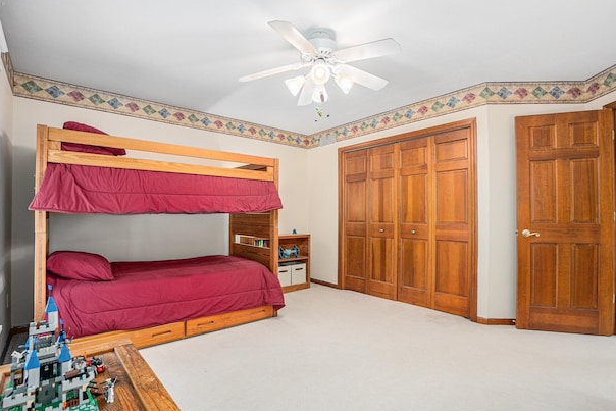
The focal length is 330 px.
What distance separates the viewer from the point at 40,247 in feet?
7.58

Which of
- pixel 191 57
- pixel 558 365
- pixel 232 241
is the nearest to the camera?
pixel 558 365

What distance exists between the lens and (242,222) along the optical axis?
4263 mm

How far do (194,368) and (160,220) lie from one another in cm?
209

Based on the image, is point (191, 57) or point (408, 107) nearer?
point (191, 57)

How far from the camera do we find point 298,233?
5.31m

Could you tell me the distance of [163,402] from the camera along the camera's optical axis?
111cm

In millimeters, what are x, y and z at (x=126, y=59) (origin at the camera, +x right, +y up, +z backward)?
(-1577, 1268, -2839)

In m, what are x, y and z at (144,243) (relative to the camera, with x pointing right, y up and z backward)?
(-1.90, -0.44, -3.77)

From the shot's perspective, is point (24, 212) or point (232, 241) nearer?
point (24, 212)

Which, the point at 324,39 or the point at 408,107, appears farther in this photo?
the point at 408,107

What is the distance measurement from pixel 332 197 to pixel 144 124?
108 inches

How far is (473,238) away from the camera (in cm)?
343

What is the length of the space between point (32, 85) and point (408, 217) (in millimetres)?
4243

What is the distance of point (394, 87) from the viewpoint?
3.46 meters

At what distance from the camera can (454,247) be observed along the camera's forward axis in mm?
3617

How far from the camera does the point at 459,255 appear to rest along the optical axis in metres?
3.57

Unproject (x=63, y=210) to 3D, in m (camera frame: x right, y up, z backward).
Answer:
(-1.73, -0.04, -2.30)

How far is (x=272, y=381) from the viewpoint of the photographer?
6.99 ft

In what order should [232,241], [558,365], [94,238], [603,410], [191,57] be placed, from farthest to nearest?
[232,241] → [94,238] → [191,57] → [558,365] → [603,410]

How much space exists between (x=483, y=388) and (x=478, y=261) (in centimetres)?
160

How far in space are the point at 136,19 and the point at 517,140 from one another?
11.3ft

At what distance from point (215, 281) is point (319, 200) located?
2.59 m
